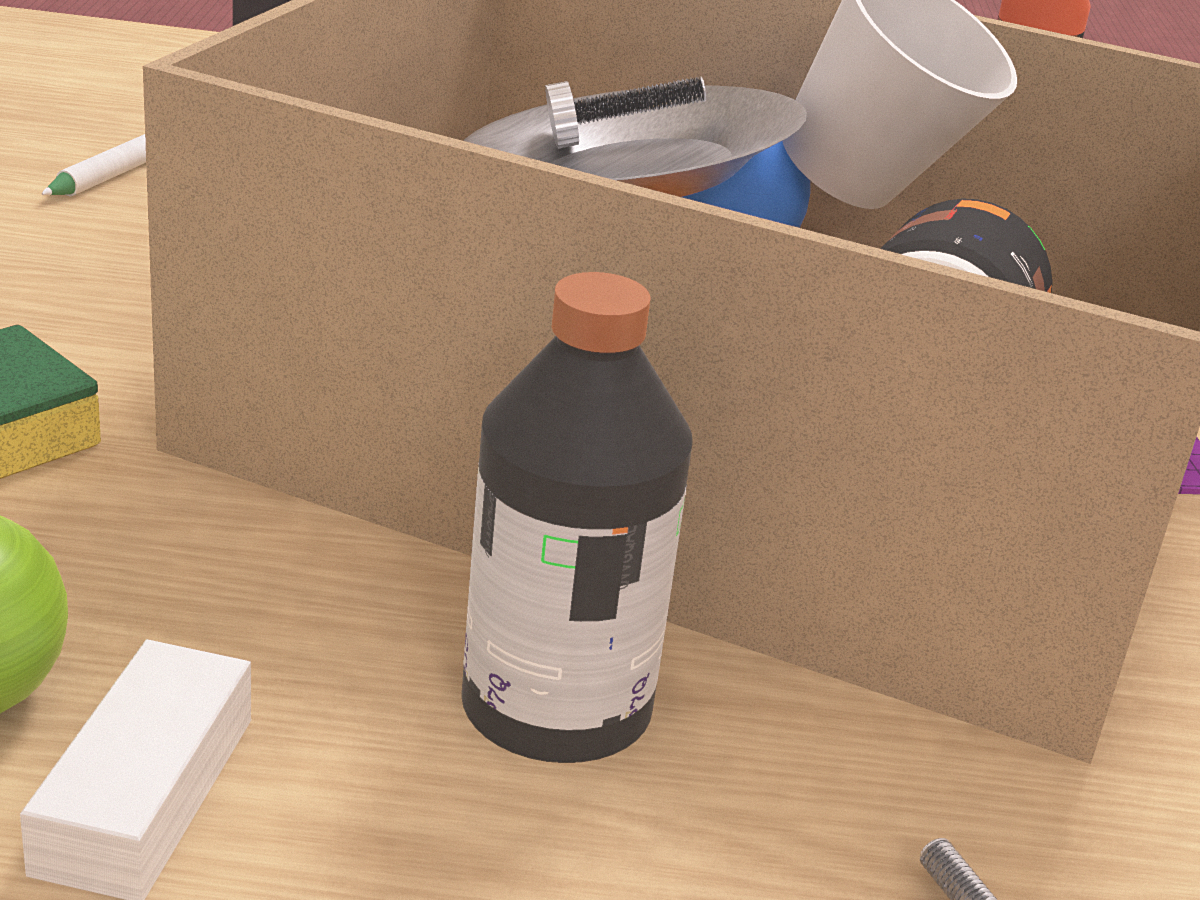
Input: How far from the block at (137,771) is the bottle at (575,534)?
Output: 6.0 in or so.
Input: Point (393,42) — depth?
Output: Depth: 32.3 in.
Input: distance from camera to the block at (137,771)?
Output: About 21.1 in.
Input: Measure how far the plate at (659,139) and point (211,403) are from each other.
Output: My estimate is 9.4 in.
